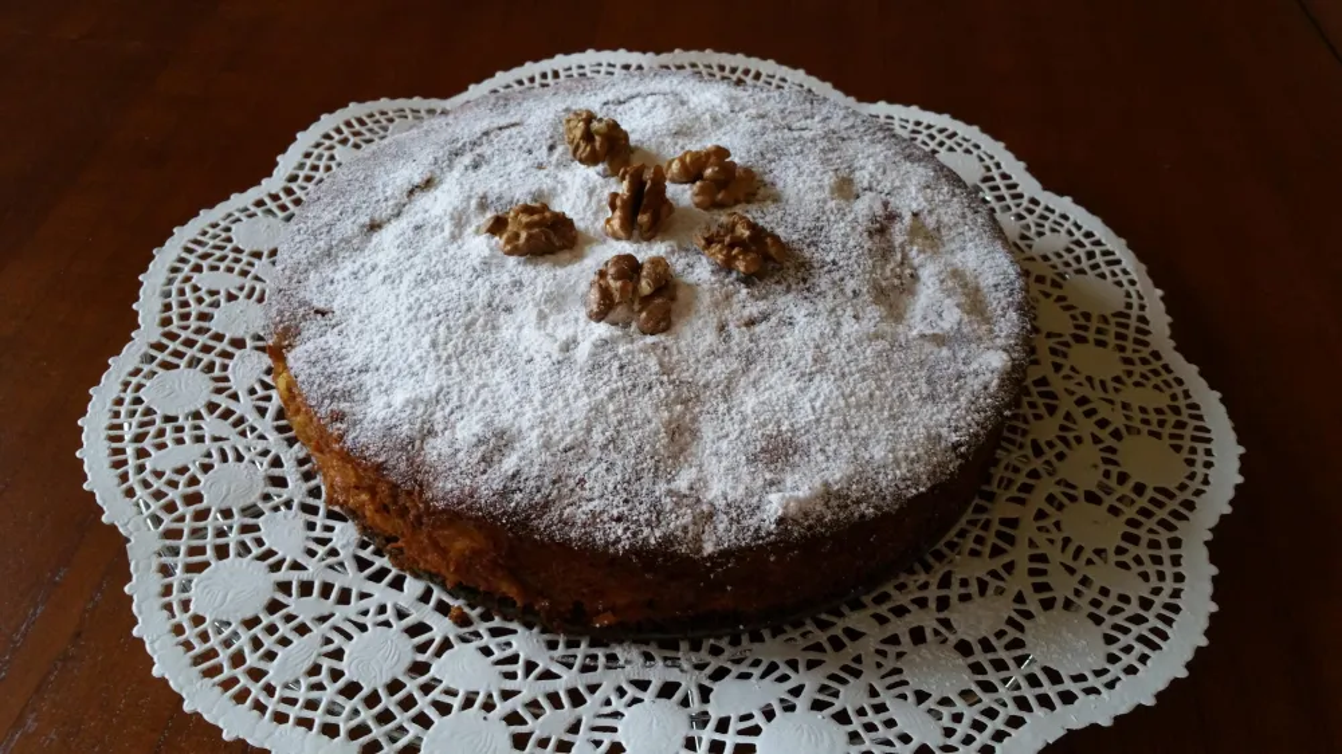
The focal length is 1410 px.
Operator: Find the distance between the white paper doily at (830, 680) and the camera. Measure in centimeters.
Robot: 40.5 centimeters
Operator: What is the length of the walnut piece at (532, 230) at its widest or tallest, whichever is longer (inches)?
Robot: 1.2 inches
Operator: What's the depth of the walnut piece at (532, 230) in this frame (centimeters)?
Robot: 45.3 centimeters
